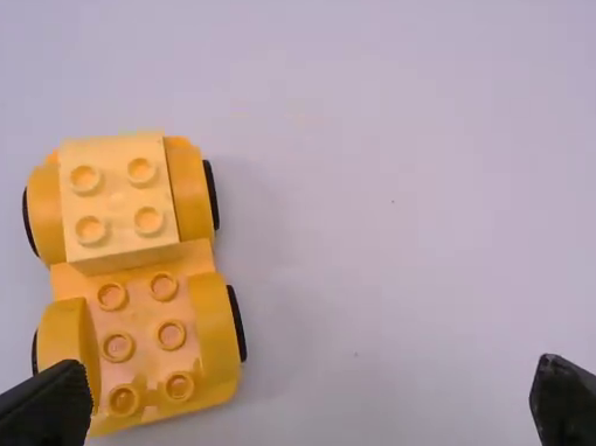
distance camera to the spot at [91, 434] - 14 cm
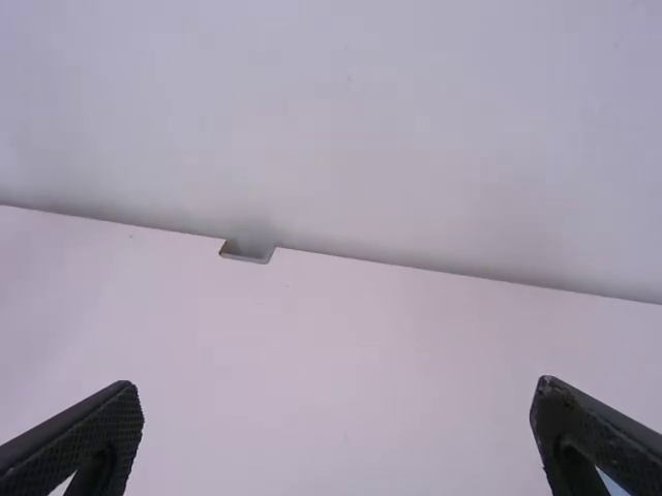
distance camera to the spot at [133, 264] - 48 cm
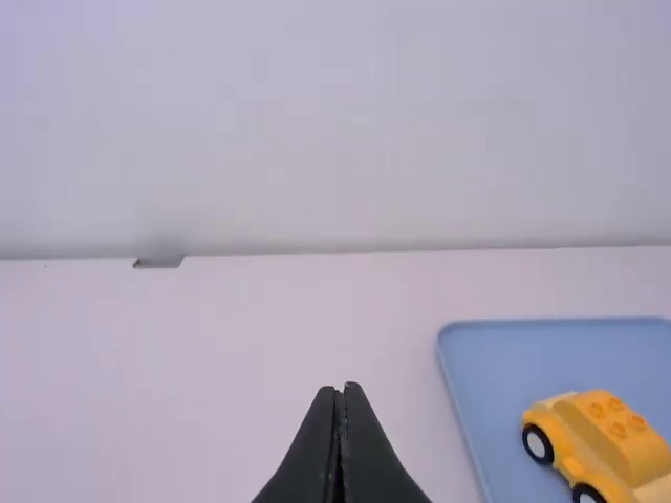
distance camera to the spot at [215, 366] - 40 cm
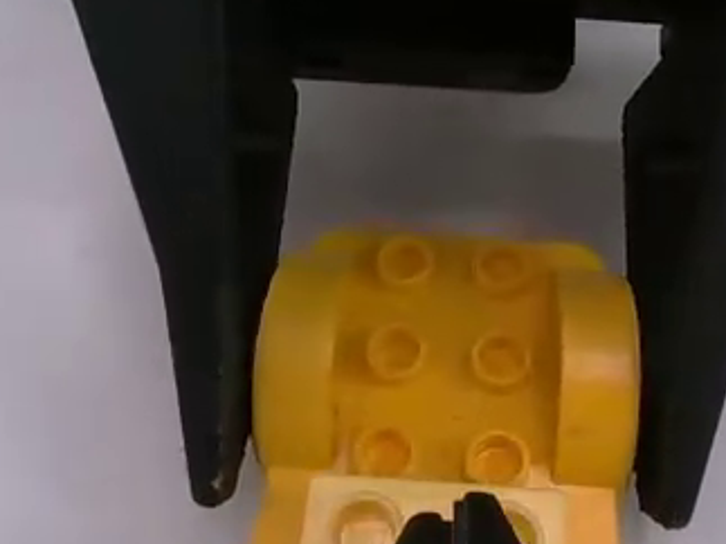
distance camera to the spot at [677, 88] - 13 cm
